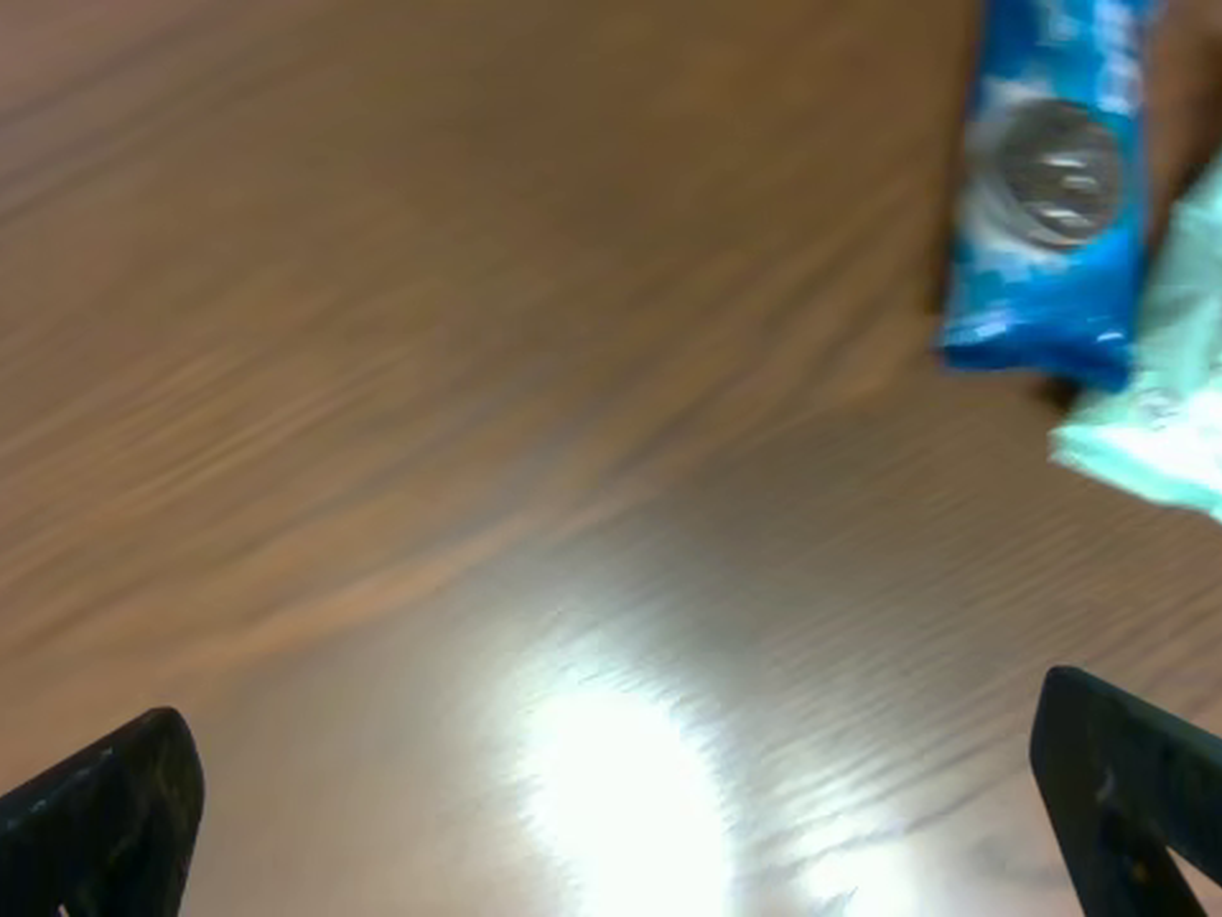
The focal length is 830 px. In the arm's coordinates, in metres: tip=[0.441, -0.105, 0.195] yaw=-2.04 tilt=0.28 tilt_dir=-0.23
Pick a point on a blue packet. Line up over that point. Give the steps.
Blue packet: at (1052, 199)
Where the gripper would land: (633, 468)
Error right in the picture ≈ 0.125 m
Error up in the picture ≈ 0.088 m
Picture right, in the arm's axes = (cos(yaw), sin(yaw)) = (cos(-2.04), sin(-2.04)) = (-0.452, -0.892)
Picture up, in the arm's axes = (-sin(yaw), cos(yaw)) = (0.892, -0.452)
Move = error right × picture right + error up × picture up = 0.125 × (-0.452, -0.892) + 0.088 × (0.892, -0.452) = (0.022, -0.151) m
Target = tip + move = (0.441, -0.105) + (0.022, -0.151) = (0.463, -0.256) m
Length of the move = √(0.022² + (-0.151)²) = 0.153 m
Already lined up (within 0.02 m)? 0.153 ≥ 0.02, so no
